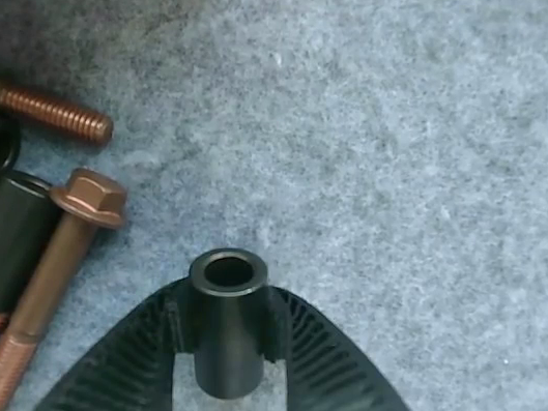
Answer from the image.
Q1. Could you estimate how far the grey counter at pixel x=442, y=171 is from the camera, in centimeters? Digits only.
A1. 12.9

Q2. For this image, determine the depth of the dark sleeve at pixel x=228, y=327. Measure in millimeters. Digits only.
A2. 104

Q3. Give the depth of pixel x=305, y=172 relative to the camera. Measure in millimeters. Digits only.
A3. 132

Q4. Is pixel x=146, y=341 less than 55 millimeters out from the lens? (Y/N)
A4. N.

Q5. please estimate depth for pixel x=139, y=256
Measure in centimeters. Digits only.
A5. 13.5

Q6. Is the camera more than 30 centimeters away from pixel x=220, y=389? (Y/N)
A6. N.

